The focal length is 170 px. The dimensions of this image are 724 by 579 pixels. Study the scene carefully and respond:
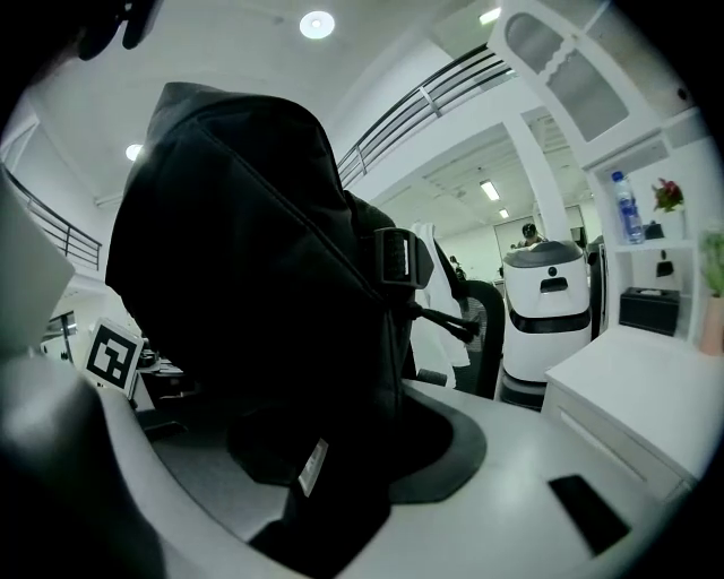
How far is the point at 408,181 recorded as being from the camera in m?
2.101

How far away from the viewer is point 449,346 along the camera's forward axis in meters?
0.273

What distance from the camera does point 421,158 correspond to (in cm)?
171.2

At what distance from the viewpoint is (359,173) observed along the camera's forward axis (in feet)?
8.746

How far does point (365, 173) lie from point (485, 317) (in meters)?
3.047

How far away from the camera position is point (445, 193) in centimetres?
285.6

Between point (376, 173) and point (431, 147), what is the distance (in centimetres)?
89.6

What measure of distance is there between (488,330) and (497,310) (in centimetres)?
4.8

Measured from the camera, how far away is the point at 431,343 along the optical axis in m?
0.282

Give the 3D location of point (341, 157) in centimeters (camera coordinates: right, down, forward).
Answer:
(-40.3, -272.1, 284.3)

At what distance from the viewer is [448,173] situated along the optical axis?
2.252 m

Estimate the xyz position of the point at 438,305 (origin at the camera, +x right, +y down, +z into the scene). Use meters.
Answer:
(0.140, 0.021, 0.294)

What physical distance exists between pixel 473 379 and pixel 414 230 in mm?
363

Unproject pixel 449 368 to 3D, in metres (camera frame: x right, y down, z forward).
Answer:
(0.155, 0.130, 0.267)

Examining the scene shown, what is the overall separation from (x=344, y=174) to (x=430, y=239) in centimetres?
343.7

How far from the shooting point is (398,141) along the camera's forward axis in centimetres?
198.2

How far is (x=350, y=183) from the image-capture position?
288.3 cm
